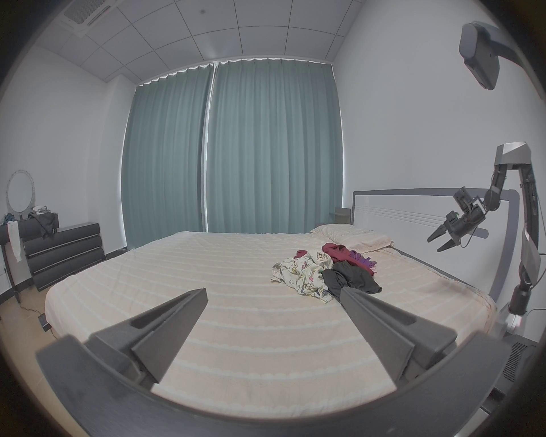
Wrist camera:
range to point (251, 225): 1.853 metres
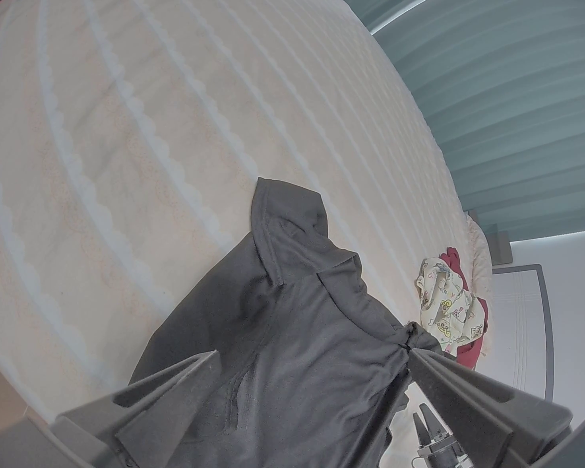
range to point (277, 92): 0.280 metres
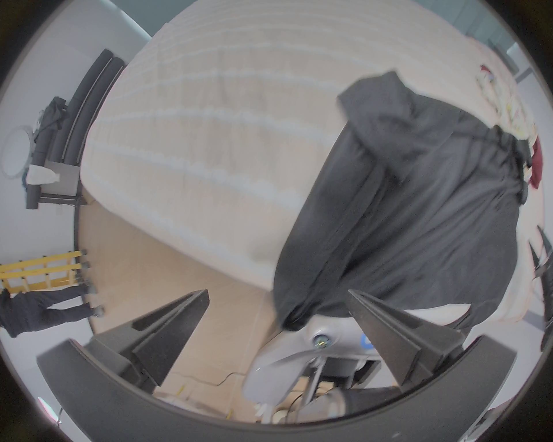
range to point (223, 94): 0.161 metres
